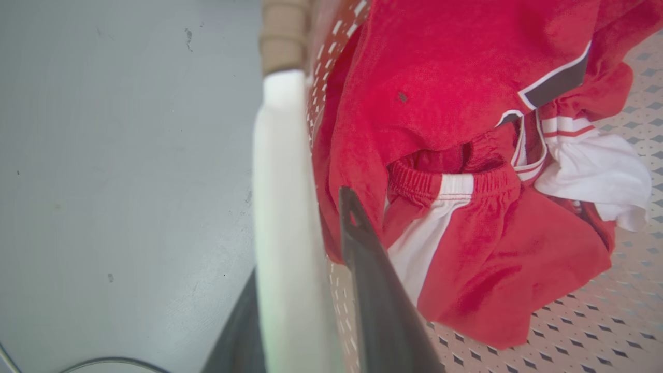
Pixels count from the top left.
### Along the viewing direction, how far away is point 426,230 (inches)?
6.7

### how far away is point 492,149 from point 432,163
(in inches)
1.5

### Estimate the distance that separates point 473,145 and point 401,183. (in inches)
2.1

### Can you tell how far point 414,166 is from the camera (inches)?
7.3

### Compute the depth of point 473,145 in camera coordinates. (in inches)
6.5

